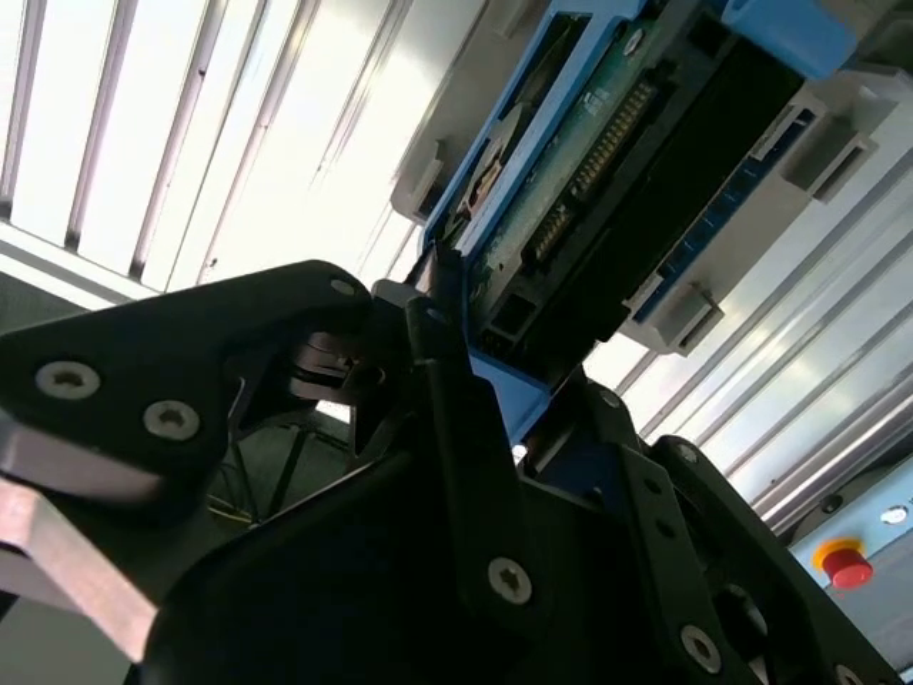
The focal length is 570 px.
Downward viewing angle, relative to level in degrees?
59

